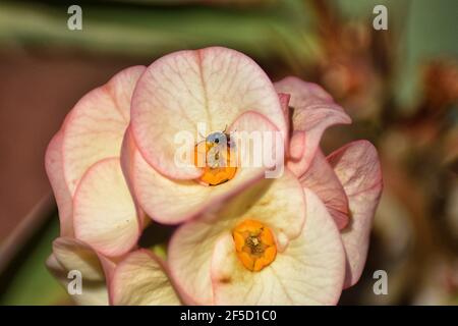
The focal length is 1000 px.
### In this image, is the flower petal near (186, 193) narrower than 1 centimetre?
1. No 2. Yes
1

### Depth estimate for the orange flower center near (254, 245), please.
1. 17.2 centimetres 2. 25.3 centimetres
1

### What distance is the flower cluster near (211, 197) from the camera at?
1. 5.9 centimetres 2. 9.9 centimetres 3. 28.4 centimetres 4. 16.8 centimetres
4

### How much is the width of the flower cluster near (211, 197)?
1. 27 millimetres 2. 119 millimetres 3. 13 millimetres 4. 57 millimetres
4

